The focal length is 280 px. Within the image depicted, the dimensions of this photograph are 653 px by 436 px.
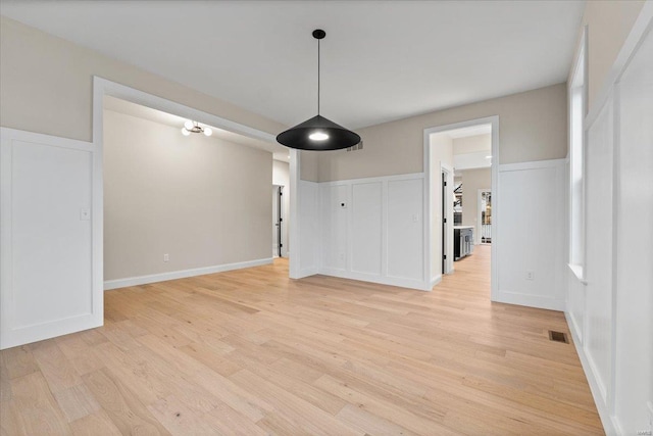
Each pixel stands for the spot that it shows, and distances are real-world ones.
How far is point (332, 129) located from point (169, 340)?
7.72 ft

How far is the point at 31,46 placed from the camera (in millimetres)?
2477

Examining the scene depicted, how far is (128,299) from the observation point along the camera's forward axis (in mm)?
3809

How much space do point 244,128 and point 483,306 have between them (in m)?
4.21

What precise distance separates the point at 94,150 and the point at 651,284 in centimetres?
405

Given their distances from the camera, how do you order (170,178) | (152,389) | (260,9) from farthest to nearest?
1. (170,178)
2. (260,9)
3. (152,389)

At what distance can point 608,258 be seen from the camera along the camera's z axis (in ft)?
4.85

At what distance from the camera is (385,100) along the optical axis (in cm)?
397

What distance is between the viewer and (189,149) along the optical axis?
17.8 feet

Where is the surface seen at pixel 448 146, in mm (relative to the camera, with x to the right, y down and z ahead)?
(2446, -1433, 5582)

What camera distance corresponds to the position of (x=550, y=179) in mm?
3436

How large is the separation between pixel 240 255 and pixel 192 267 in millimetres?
1090

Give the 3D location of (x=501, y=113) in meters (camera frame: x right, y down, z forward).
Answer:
(2.38, -1.41, 3.78)

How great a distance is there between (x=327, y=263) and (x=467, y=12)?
172 inches

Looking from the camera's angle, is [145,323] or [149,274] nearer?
[145,323]

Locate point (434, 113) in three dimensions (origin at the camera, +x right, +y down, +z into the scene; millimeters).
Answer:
(1688, -1632, 4363)

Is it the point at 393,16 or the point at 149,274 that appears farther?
the point at 149,274

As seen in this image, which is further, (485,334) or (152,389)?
(485,334)

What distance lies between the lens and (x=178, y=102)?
138 inches

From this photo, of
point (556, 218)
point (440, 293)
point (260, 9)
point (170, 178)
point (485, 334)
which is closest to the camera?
point (260, 9)

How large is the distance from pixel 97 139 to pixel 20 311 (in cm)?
170

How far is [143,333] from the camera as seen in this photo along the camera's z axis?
267cm

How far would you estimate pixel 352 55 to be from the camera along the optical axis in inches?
113
